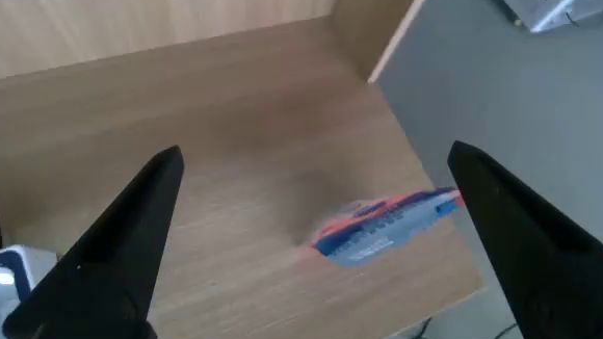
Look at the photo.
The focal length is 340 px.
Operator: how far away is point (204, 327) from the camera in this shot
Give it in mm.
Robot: The depth of point (204, 327) is 366 mm.
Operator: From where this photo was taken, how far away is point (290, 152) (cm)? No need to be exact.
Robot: The depth of point (290, 152) is 47 cm.
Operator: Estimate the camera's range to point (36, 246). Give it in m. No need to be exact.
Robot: Relative to the camera, point (36, 246) sits at a depth of 0.35 m.
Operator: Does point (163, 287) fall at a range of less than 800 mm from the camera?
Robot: Yes.
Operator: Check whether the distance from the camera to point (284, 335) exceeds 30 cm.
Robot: Yes.
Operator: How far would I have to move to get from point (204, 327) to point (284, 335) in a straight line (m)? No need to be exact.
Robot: The distance of point (204, 327) from point (284, 335) is about 0.09 m.
